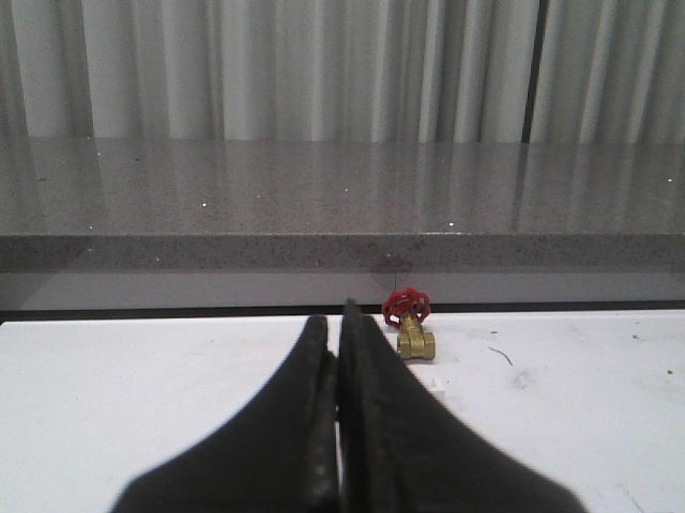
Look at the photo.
> How far does the camera sit from the spot at pixel (656,91)?
Measured from the camera, the spot at pixel (656,91) is 1207 millimeters away.
> What's the camera depth reading for the spot at pixel (97,376)?
In camera coordinates, the spot at pixel (97,376) has a depth of 470 millimeters.
> Of the spot at pixel (218,326) and the spot at pixel (647,436), which sits deeper in the scene?
Measured from the camera, the farther of the spot at pixel (218,326) and the spot at pixel (647,436) is the spot at pixel (218,326).
> Can you tell how far the spot at pixel (250,18) is from the camera?
The camera is separated from the spot at pixel (250,18) by 1071 millimeters.
